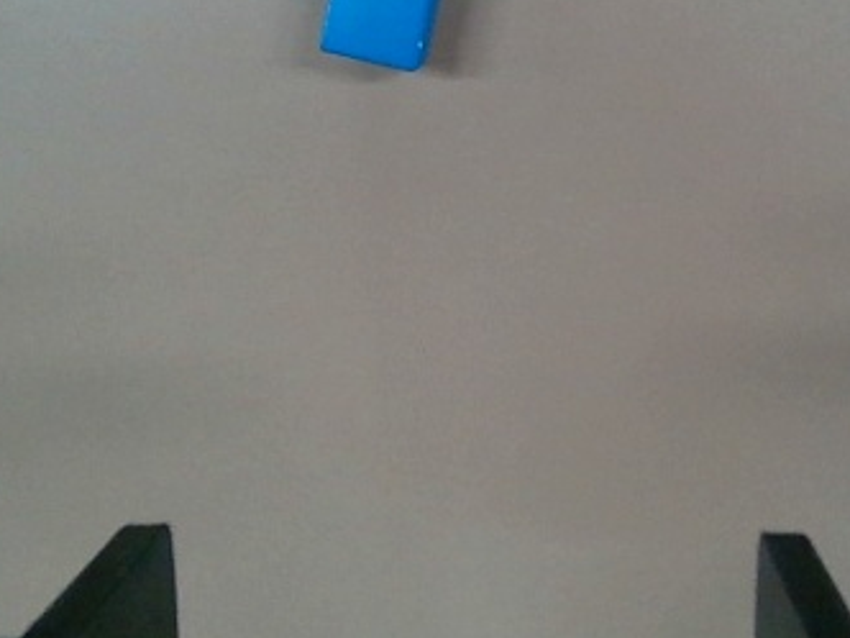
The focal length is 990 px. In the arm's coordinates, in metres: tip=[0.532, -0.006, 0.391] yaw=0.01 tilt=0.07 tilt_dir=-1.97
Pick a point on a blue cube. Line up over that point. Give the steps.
Blue cube: pixel (382, 14)
Going straight down, the gripper lands at: (533, 179)
Error right in the image: about -0.072 m
Error up in the image: about 0.092 m
Image right, in the arm's axes = (cos(yaw), sin(yaw)) = (cos(0.01), sin(0.01)) = (1.000, 0.010)
Image up, in the arm's axes = (-sin(yaw), cos(yaw)) = (-0.010, 1.000)
Move = error right * image right + error up * image up = -0.072 * (1.000, 0.010) + 0.092 * (-0.010, 1.000) = (-0.073, 0.091) m
New position = tip + move = (0.532, -0.006) + (-0.073, 0.091) = (0.459, 0.085) m
Distance to move = sqrt((-0.073)^2 + 0.091^2) = 0.117 m
Lined up already (within 0.02 m)? 0.117 >= 0.02, so no
